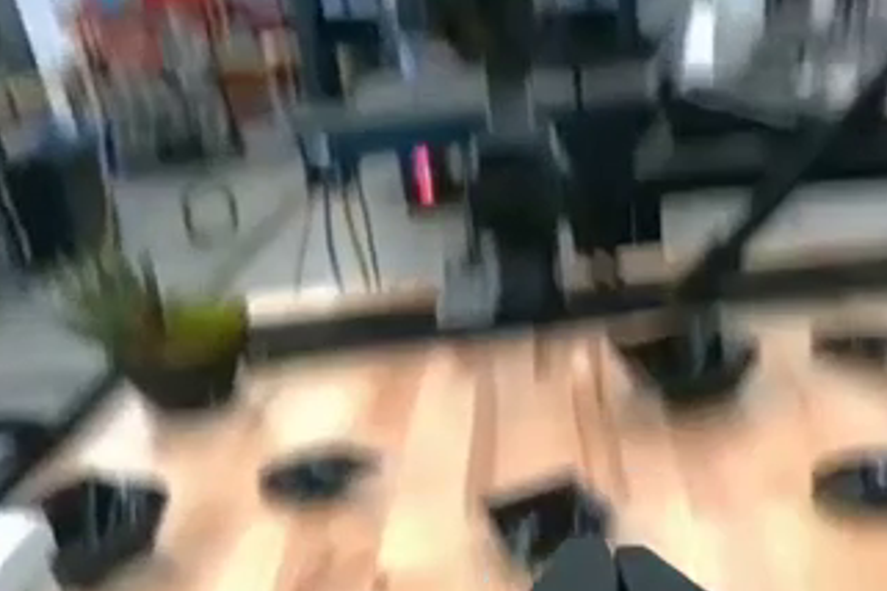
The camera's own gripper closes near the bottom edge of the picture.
The small black plate near [308, 476] lies to the gripper's left.
The approach-axis offset between the TCP and the small black plate near [308, 476] is 0.365 meters.
